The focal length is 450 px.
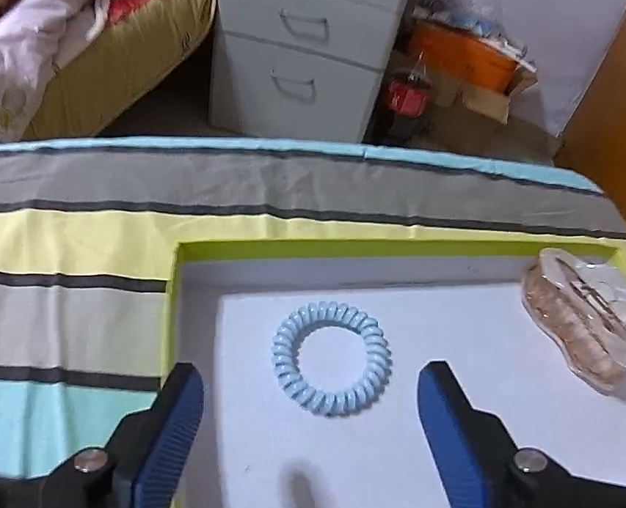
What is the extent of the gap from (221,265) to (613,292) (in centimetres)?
21.6

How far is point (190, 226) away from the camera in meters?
0.239

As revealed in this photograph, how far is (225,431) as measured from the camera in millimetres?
172

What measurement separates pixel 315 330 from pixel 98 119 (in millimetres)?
622

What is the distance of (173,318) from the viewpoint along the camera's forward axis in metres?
0.175

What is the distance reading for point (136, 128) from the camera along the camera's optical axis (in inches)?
39.65

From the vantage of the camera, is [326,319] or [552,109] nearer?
[326,319]

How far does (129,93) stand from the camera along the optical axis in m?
0.712

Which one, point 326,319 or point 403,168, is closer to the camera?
point 326,319

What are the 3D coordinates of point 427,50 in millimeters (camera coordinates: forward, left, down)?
(1015, -285, -504)

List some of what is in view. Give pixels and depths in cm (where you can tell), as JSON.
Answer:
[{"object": "light blue spiral hair tie", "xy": [330, 370]}, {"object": "striped cloth", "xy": [20, 278], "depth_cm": 19.5}]

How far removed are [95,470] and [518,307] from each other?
0.782 feet

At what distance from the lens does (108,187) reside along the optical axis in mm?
243

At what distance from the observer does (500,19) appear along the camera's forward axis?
3.617 ft

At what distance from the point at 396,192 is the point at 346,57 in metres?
0.693

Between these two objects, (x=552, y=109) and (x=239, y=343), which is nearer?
(x=239, y=343)

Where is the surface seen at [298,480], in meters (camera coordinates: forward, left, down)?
(0.164, 0.006, 0.090)

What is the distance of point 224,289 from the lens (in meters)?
0.213
